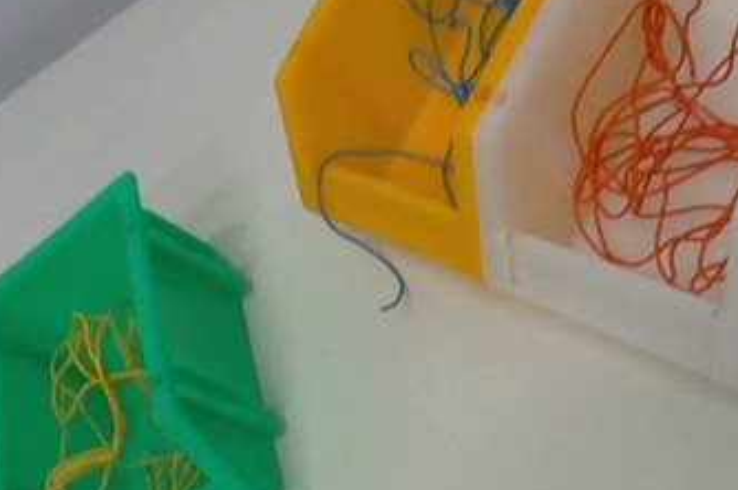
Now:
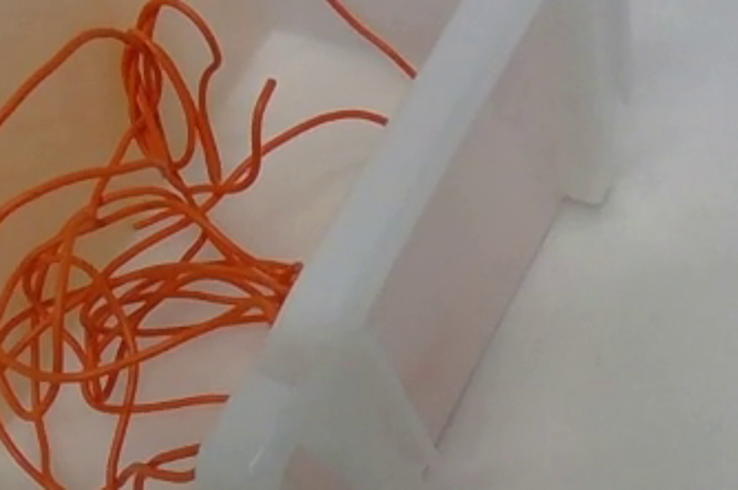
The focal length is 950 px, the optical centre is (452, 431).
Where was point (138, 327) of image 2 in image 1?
[662, 168]
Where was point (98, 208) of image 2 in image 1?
[636, 102]
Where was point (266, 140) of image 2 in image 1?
[722, 45]
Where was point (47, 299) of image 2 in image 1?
[608, 156]
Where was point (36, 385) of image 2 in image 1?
[603, 205]
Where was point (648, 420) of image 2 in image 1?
out of view
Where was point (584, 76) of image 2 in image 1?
out of view
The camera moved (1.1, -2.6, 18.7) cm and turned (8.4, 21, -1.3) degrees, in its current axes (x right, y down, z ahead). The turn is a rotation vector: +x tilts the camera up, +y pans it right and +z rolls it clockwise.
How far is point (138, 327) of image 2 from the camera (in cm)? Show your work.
Match in image 1: (662, 168)
Lens distortion: small
Corrected for the turn = (662, 168) rotated by (-8.4, -21, 1.3) degrees = (312, 318)
Shift in x = 312 - 138 = 174 px
Pixels from centre = 312 - 452 = -140 px
Depth = (focal length * move right - pixels from centre * move ahead) / shift = (950 * 1.1 - (-140) * 18.7) / 174 = (1045 - (-2618)) / 174 = 3663 / 174 = 21.1 cm
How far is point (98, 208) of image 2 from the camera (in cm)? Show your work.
Match in image 1: (636, 102)
Lens distortion: small
Corrected for the turn = (636, 102) rotated by (-8.4, -21, 1.3) degrees = (289, 254)
Shift in x = 289 - 98 = 191 px
Pixels from centre = 289 - 452 = -163 px
Depth = (focal length * move right - pixels from centre * move ahead) / shift = (950 * 1.1 - (-163) * 18.7) / 191 = (1045 - (-3048.1)) / 191 = 4093.1 / 191 = 21.4 cm
